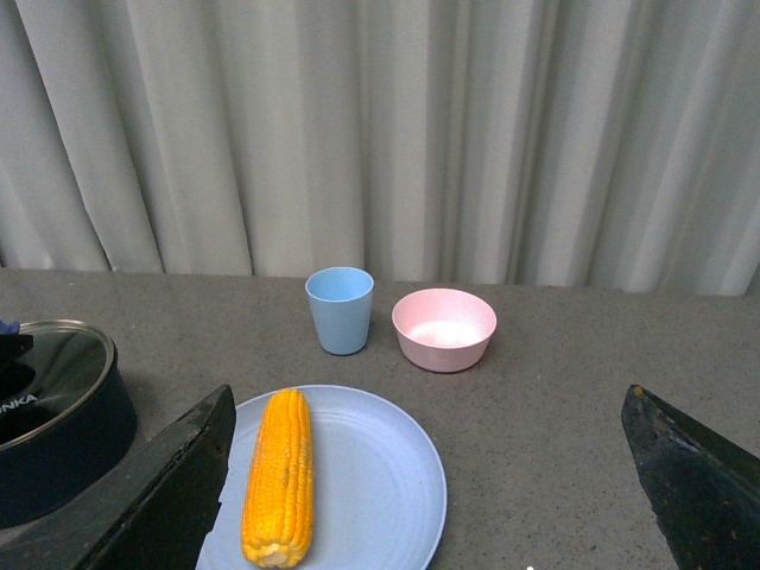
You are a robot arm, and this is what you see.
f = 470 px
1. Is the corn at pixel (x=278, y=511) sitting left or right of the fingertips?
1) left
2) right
1
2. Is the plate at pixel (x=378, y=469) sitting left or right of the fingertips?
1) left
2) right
1
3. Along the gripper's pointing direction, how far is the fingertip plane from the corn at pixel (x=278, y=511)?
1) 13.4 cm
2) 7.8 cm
1
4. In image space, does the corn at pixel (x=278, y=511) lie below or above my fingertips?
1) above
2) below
2
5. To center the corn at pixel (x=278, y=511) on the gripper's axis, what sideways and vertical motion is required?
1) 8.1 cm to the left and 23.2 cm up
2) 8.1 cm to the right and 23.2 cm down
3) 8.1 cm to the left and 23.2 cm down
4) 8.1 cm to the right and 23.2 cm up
3
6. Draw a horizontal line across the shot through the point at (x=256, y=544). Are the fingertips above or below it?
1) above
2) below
1
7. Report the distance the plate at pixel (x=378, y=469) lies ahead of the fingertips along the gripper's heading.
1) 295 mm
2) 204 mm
2
